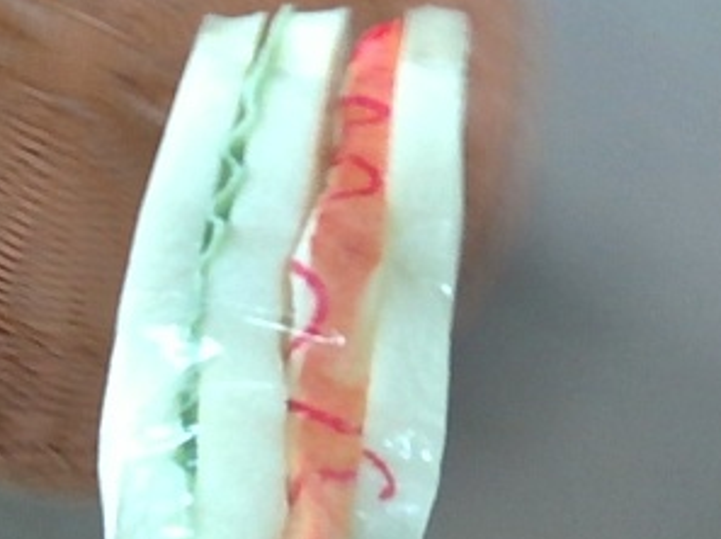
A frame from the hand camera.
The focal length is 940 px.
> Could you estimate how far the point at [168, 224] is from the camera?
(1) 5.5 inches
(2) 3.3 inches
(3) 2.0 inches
1
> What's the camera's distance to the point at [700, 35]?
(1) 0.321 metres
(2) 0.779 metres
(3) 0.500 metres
1
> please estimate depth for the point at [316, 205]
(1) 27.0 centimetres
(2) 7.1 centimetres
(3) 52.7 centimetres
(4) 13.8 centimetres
4
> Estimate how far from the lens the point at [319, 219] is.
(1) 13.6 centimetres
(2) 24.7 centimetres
1
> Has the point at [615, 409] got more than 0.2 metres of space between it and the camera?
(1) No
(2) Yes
2
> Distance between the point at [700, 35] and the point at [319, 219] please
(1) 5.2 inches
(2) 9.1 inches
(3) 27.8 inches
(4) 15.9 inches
2
